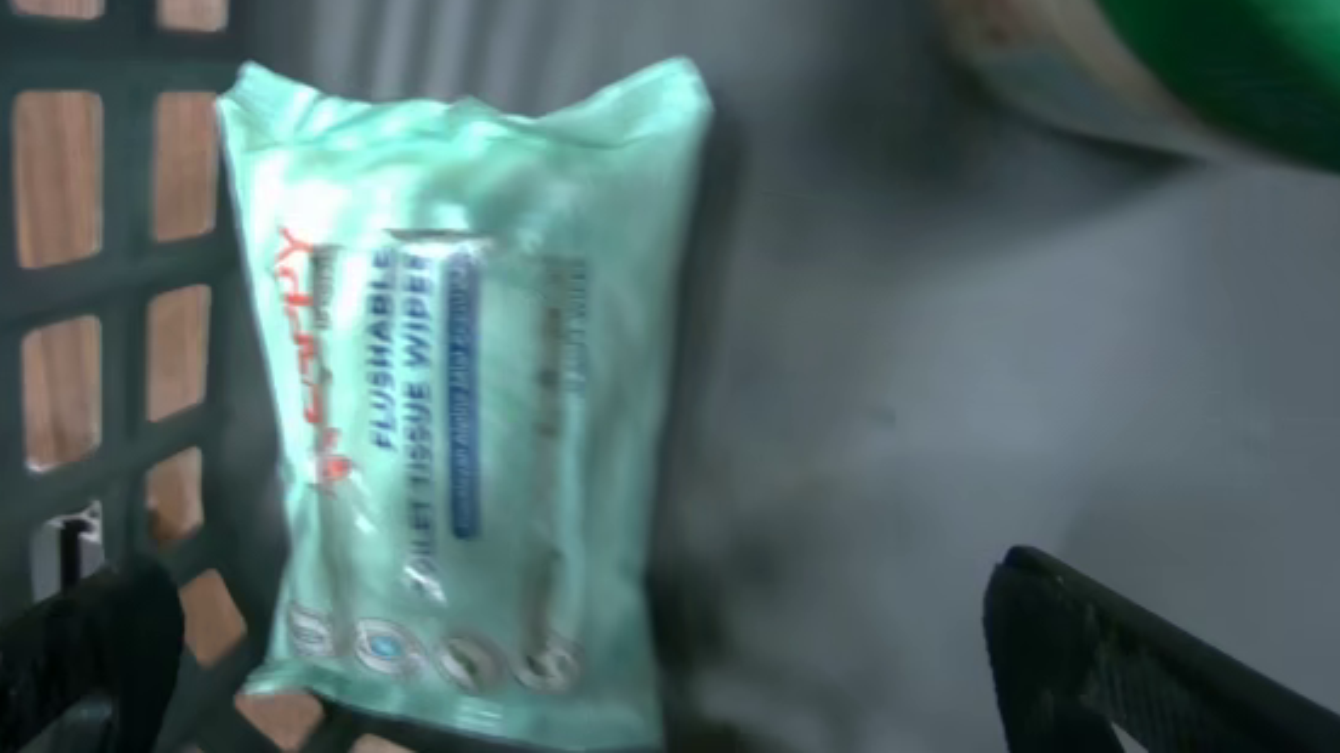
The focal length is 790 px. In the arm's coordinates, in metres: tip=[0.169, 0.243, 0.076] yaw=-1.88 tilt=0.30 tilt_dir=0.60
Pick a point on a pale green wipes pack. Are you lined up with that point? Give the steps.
Pale green wipes pack: at (464, 231)
Going straight down, the gripper lands at: (638, 457)
Offset right in the image ≈ -0.026 m
Offset up in the image ≈ 0.038 m
Image right, in the arm's axes = (cos(yaw), sin(yaw)) = (cos(-1.88), sin(-1.88)) = (-0.304, -0.953)
Image up, in the arm's axes = (-sin(yaw), cos(yaw)) = (0.953, -0.304)
Move = offset right · image right + offset up · image up = -0.026 · (-0.304, -0.953) + 0.038 · (0.953, -0.304) = (0.044, 0.013) m
Target = tip + move = (0.169, 0.243) + (0.044, 0.013) = (0.213, 0.256) m
Length of the move = √(0.044² + 0.013²) = 0.046 m
Lined up (within 0.02 m)? 0.046 ≥ 0.02, so no
